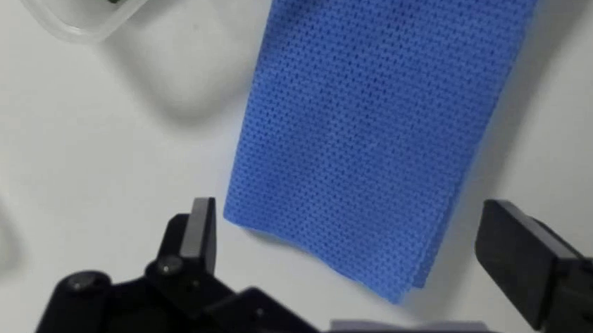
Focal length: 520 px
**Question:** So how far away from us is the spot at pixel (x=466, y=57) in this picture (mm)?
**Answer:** 240 millimetres

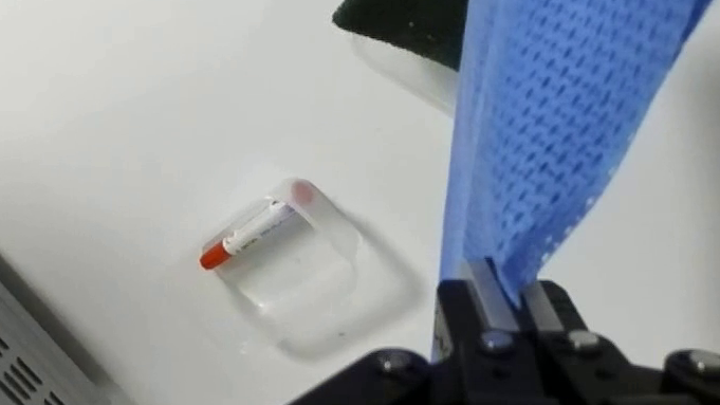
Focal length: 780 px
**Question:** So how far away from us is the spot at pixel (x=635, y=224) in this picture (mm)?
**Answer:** 575 millimetres

